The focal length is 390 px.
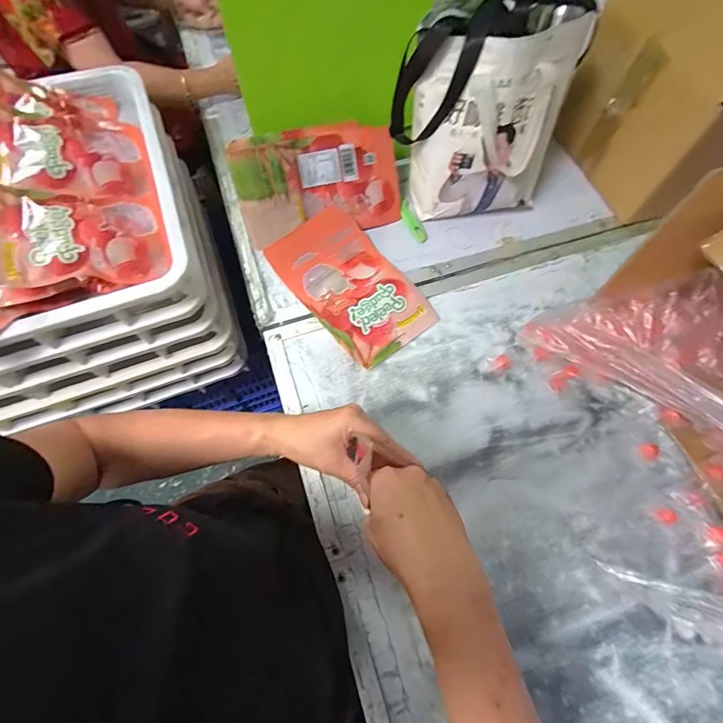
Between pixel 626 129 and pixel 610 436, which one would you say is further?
pixel 626 129

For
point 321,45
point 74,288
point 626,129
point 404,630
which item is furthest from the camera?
point 321,45

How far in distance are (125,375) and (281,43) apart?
683 mm

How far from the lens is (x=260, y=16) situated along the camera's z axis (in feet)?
2.179

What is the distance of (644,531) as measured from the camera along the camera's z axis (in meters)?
0.515

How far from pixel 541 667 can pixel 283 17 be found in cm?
104.9

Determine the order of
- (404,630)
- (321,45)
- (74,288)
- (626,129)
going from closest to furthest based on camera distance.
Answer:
(404,630) → (74,288) → (626,129) → (321,45)

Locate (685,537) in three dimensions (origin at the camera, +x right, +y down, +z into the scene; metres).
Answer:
(0.421, 0.228, 0.508)

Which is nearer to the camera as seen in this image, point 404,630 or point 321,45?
point 404,630

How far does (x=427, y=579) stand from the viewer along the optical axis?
0.883 feet

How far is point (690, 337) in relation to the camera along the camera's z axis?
1.735 feet

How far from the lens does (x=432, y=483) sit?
0.328 m

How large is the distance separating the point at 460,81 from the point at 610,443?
1.781ft

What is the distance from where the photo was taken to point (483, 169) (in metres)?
0.624

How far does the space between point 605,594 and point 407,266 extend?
54.4cm

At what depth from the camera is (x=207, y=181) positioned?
1459 mm

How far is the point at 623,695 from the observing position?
1.446 ft

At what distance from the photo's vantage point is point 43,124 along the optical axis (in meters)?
0.564

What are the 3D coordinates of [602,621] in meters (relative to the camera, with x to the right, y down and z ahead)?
(0.290, 0.313, 0.470)

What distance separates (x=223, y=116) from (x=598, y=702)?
1144 millimetres

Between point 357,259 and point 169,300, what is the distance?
1.012 feet

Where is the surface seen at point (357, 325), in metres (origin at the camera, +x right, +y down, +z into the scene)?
(-0.007, -0.057, 0.625)

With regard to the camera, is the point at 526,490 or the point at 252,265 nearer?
the point at 526,490
